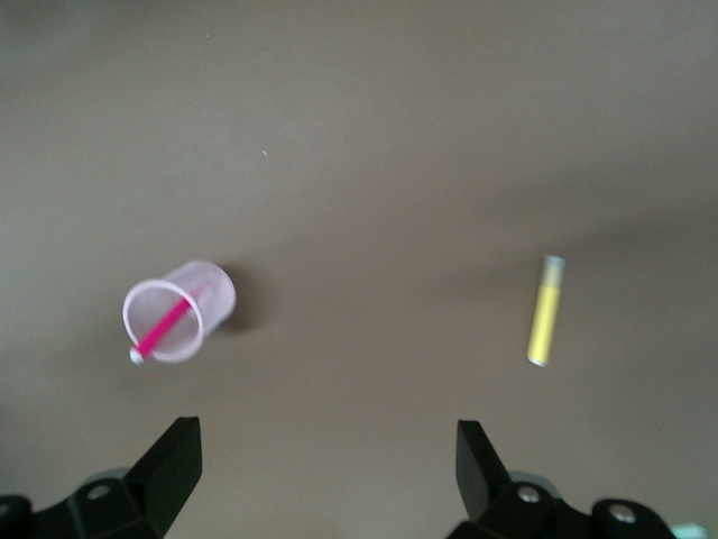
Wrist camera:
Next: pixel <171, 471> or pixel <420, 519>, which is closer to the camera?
pixel <171, 471>
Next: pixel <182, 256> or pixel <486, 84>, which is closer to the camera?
pixel <486, 84>
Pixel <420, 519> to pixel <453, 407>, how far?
19.0cm
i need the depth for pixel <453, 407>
56.1cm
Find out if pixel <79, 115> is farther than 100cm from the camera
no
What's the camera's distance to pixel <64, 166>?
53.6cm
